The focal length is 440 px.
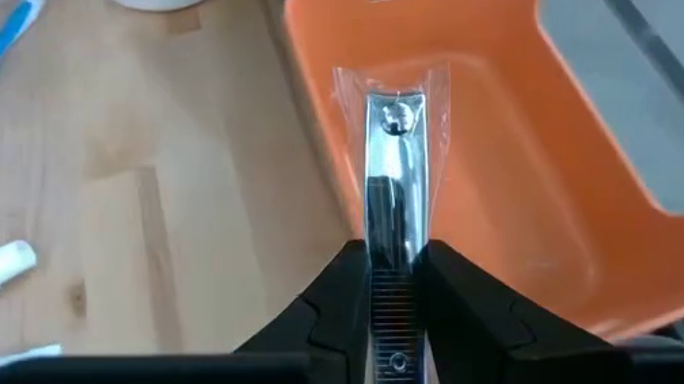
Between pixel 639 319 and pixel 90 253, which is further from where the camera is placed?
pixel 90 253

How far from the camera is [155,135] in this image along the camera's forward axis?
273 millimetres

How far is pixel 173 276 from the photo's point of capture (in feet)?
0.78

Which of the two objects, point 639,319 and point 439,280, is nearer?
point 439,280

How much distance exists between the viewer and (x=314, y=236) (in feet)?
0.81

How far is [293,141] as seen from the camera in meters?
0.27

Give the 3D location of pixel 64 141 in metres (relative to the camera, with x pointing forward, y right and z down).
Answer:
(0.270, -0.166, -0.030)

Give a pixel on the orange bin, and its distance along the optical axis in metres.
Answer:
[567, 206], 0.244 metres

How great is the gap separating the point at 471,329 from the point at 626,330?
11.8cm

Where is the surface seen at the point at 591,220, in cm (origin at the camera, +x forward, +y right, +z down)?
(23.2, 13.4, 1.5)

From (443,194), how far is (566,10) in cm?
149.0

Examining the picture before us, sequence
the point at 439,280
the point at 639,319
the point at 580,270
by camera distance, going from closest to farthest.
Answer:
1. the point at 439,280
2. the point at 639,319
3. the point at 580,270

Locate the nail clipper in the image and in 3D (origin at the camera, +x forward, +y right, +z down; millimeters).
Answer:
(395, 206), at (101, 12, 3)

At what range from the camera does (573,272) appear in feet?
0.76

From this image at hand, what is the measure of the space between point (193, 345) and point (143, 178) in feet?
0.33

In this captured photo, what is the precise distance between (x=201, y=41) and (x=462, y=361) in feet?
0.95

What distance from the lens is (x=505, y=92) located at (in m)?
0.28

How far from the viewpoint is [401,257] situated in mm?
99

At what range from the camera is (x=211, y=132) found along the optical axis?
0.27 meters
